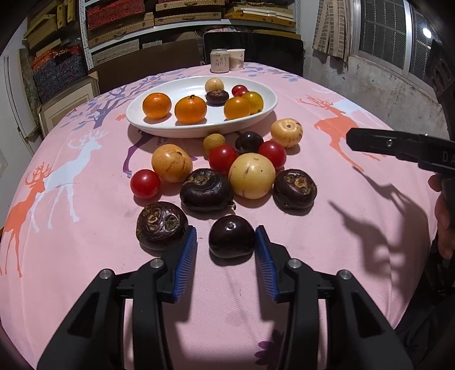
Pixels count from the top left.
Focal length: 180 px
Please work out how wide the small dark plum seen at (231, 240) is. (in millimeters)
Roughly 31 millimeters

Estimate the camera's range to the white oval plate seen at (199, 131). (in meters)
Roughly 0.191 meters

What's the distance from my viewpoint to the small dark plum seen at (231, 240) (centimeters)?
Roughly 10.7 centimeters

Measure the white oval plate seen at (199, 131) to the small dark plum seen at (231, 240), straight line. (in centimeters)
Roughly 13.3 centimeters

